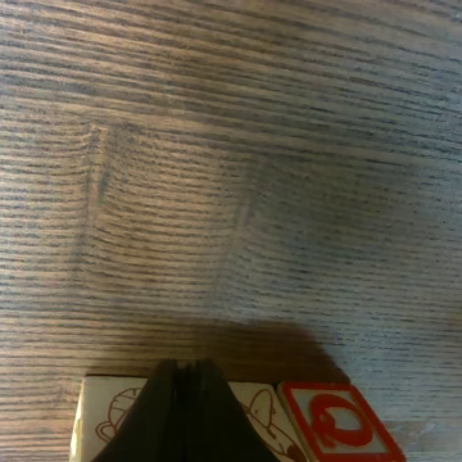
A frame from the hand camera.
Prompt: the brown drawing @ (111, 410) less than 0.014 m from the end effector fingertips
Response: No

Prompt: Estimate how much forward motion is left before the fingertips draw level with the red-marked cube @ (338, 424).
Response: 1.6 cm

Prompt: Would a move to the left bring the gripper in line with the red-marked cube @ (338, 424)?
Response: No

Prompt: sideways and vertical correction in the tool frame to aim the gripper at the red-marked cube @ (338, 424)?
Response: Right by 4.5 cm, down by 3.4 cm

